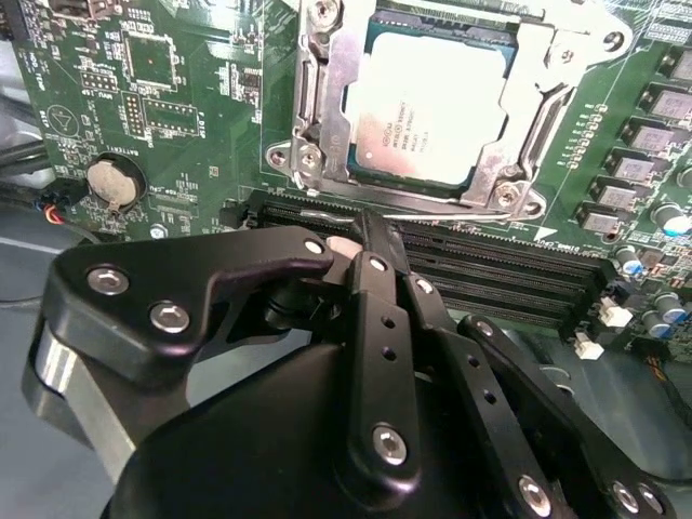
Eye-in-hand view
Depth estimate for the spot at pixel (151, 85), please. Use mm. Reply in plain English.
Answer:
Roughly 150 millimetres from the viewpoint.
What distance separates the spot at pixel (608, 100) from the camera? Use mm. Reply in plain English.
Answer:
Around 131 millimetres.
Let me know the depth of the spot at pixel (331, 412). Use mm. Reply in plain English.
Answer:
About 72 millimetres from the camera.
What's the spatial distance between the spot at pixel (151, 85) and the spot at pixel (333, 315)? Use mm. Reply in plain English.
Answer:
My estimate is 107 millimetres.
